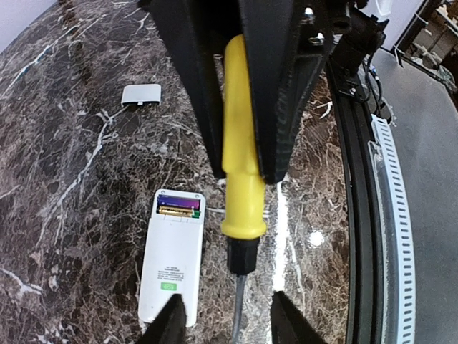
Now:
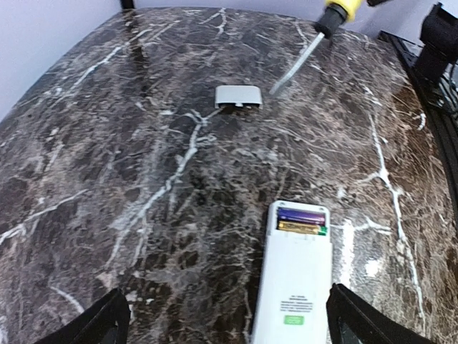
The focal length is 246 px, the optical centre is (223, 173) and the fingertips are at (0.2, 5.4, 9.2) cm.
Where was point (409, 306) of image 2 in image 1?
[287, 281]
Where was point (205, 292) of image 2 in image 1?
[105, 264]
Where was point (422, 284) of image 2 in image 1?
[302, 262]
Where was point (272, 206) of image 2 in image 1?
[156, 193]
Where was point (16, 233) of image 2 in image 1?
out of view
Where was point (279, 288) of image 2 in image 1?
[157, 260]
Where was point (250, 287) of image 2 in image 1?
[138, 259]
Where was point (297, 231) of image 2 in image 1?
[174, 214]
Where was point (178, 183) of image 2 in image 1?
[86, 176]
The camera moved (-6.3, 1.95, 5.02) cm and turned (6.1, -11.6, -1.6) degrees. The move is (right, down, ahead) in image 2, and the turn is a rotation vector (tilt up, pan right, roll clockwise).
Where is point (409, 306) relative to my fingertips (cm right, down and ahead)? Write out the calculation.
Match in image 1: (287, 281)
Lens distortion: too large to triangulate
Depth ≈ 15.8 cm
Right of the camera ≈ 17.3 cm
Down from the camera ≈ 12.3 cm
From the fingertips = (right, down, depth) − fingertips = (17.3, 12.3, 15.8) − (0.2, 5.4, 9.2) = (17.1, 6.9, 6.6) cm
Between the fingers? no
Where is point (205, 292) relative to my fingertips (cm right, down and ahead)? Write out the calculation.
Match in image 1: (105, 264)
Lens distortion: too large to triangulate
Depth ≈ 17.9 cm
Right of the camera ≈ -1.4 cm
Down from the camera ≈ 9.5 cm
From the fingertips = (right, down, depth) − fingertips = (-1.4, 9.5, 17.9) − (0.2, 5.4, 9.2) = (-1.6, 4.1, 8.7) cm
Between the fingers? no
